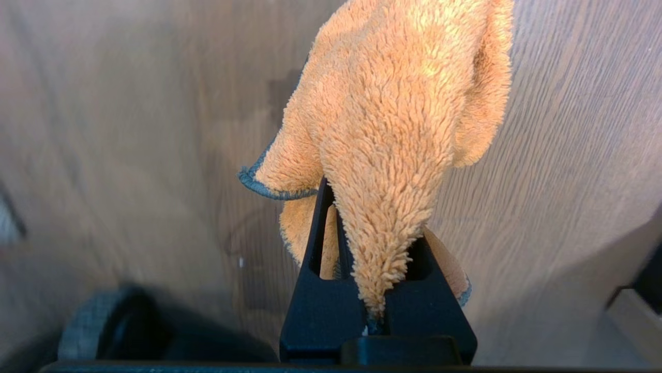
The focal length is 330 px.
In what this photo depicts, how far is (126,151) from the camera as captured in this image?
0.413m

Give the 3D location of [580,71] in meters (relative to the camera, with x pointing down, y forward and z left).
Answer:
(-0.119, 0.343, -0.262)

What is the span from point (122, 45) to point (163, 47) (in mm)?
44

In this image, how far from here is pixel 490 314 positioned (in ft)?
1.745

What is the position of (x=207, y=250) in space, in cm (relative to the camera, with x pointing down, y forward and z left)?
(9.7, 49.1, 18.4)

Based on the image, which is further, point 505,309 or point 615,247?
point 505,309

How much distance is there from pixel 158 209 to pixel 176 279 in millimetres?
133

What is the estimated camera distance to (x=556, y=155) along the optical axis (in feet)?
1.281

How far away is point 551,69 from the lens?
34.2cm

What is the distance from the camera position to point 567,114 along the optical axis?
1.199ft

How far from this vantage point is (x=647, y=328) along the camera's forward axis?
0.441 metres

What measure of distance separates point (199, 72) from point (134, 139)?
125 millimetres

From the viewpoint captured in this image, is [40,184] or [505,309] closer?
[40,184]

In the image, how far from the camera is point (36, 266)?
0.513 m

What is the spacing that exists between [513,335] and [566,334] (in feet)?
0.286

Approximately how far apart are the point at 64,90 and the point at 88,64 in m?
0.047

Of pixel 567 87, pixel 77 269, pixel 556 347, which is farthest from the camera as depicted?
pixel 556 347

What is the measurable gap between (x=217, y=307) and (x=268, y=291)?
0.316ft

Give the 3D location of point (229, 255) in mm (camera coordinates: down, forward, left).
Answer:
(104, 496, 152)

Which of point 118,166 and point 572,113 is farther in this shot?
point 118,166

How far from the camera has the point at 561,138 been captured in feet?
1.244

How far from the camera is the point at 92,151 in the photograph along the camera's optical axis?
41.4 cm

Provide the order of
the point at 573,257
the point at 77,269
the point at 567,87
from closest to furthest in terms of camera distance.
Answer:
the point at 567,87
the point at 573,257
the point at 77,269
